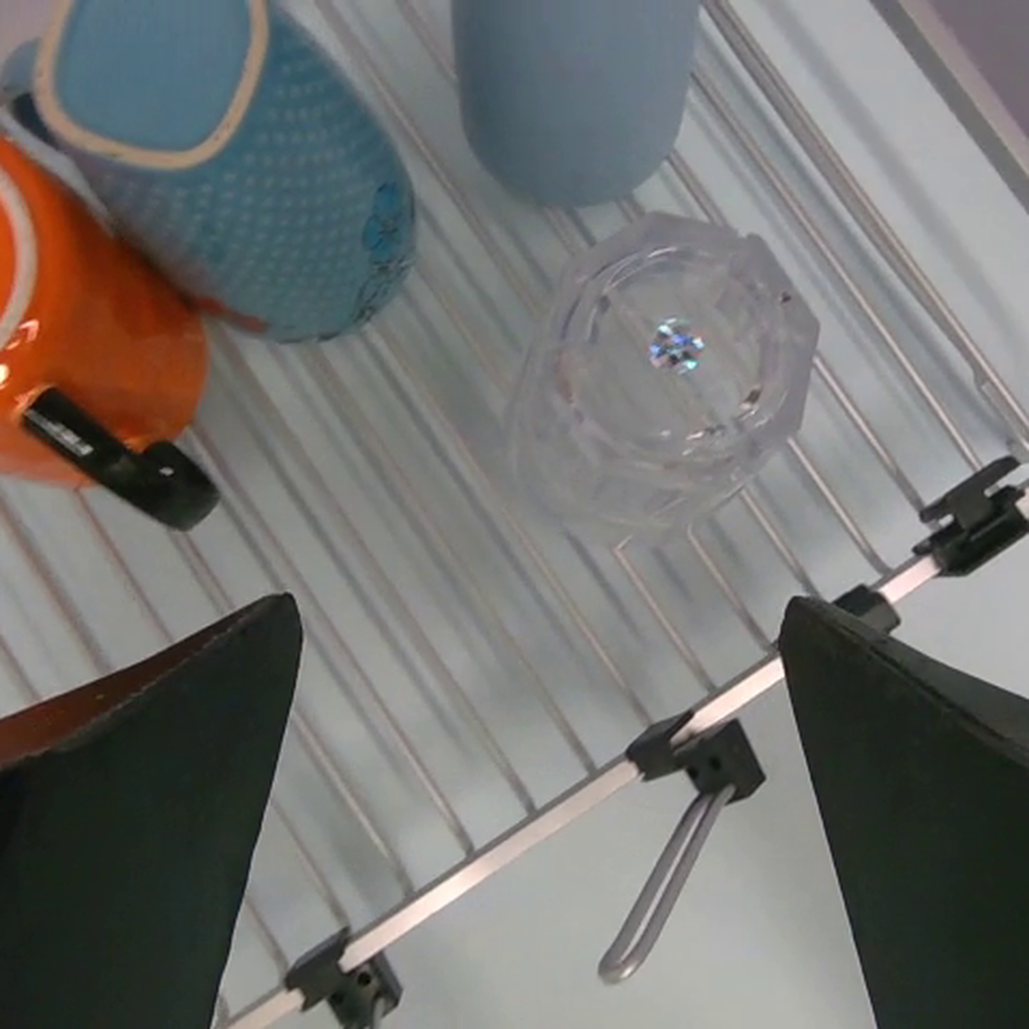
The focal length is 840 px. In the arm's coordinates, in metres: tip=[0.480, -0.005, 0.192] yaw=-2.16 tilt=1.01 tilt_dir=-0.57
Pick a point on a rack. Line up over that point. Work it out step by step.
Rack: at (489, 654)
Where the gripper would land: (556, 619)
Gap right in the image ≈ -0.025 m
Gap up in the image ≈ -0.013 m
Image right, in the arm's axes = (cos(yaw), sin(yaw)) = (cos(-2.16), sin(-2.16)) = (-0.556, -0.831)
Image up, in the arm's axes = (-sin(yaw), cos(yaw)) = (0.831, -0.556)
Move = gap right × image right + gap up × image up = -0.025 × (-0.556, -0.831) + (-0.013) × (0.831, -0.556) = (0.003, 0.028) m
Goal = tip + move = (0.480, -0.005) + (0.003, 0.028) = (0.483, 0.023) m
Length of the move = √(0.003² + 0.028²) = 0.028 m
Already lined up (within 0.02 m)? 0.028 ≥ 0.02, so no
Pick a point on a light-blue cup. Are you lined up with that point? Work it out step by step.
Light-blue cup: at (232, 155)
Where the gripper would land: (556, 619)
Gap right in the image ≈ -0.067 m
Gap up in the image ≈ 0.101 m
Image right, in the arm's axes = (cos(yaw), sin(yaw)) = (cos(-2.16), sin(-2.16)) = (-0.556, -0.831)
Image up, in the arm's axes = (-sin(yaw), cos(yaw)) = (0.831, -0.556)
Move = gap right × image right + gap up × image up = -0.067 × (-0.556, -0.831) + 0.101 × (0.831, -0.556) = (0.121, 0.000) m
Goal = tip + move = (0.480, -0.005) + (0.121, 0.000) = (0.601, -0.005) m
Length of the move = √(0.121² + 0.000²) = 0.121 m
Lined up (within 0.02 m)? 0.121 ≥ 0.02, so no
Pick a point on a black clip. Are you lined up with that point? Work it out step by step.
Black clip: at (987, 524)
Where the gripper would land: (556, 619)
Gap right in the image ≈ 0.129 m
Gap up in the image ≈ 0.027 m
Image right, in the arm's axes = (cos(yaw), sin(yaw)) = (cos(-2.16), sin(-2.16)) = (-0.556, -0.831)
Image up, in the arm's axes = (-sin(yaw), cos(yaw)) = (0.831, -0.556)
Move = gap right × image right + gap up × image up = 0.129 × (-0.556, -0.831) + 0.027 × (0.831, -0.556) = (-0.049, -0.122) m
Goal = tip + move = (0.480, -0.005) + (-0.049, -0.122) = (0.431, -0.127) m
Length of the move = √((-0.049)² + (-0.122)²) = 0.131 m
Lined up (within 0.02 m)? 0.131 ≥ 0.02, so no
